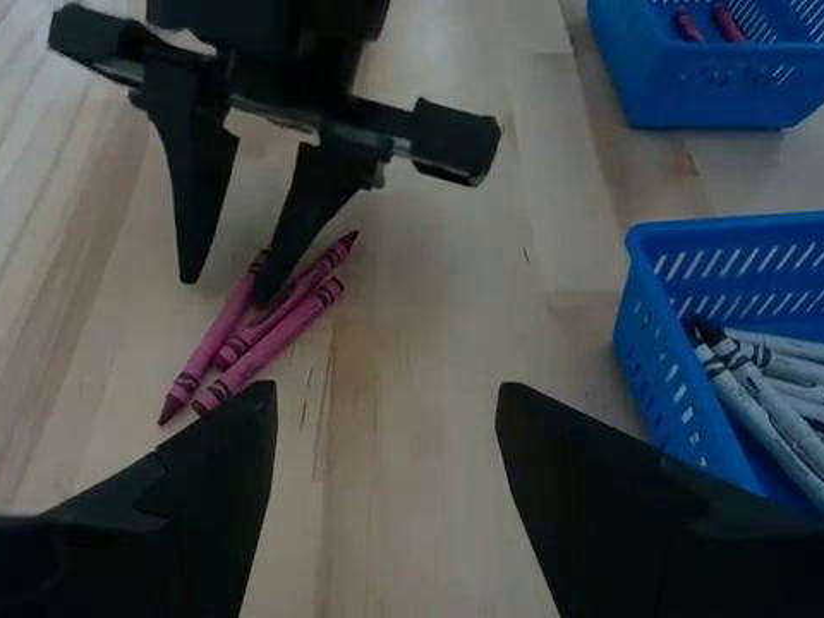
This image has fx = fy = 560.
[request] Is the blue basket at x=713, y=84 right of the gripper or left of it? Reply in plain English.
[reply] That's right.
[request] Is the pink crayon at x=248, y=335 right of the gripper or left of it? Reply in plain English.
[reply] That's left.
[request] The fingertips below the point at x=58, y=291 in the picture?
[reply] Yes.
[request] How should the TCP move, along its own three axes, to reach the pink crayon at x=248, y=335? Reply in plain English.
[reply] Shift 1.9 inches to the left, 1.3 inches down and 4.6 inches forward.
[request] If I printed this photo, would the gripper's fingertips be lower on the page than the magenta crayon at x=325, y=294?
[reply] Yes.
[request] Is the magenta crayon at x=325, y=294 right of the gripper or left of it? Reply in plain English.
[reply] That's left.
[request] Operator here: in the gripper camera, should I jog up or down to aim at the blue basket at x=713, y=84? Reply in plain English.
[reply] The gripper should go up.
